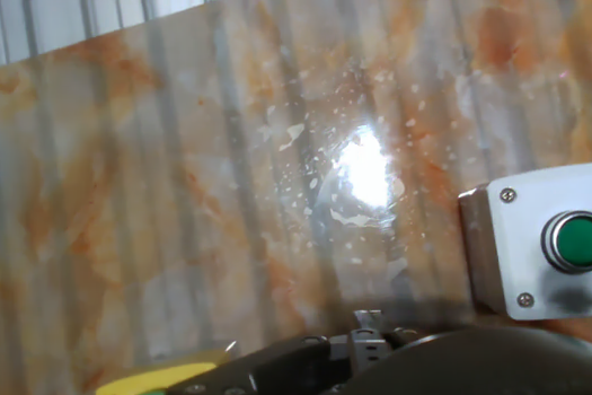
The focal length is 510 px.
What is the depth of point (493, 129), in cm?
33.1
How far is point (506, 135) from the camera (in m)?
0.33
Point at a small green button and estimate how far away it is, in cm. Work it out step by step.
Pixel: (583, 235)
Endpoints: (584, 217), (584, 266)
Span in pixels = 266 − 217 = 49 px
Real span ≈ 2.4 cm
Depth = focal length × real span ÷ span in pixels = 510 × 2.4 ÷ 49 = 25.0 cm
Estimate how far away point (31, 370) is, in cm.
35.8
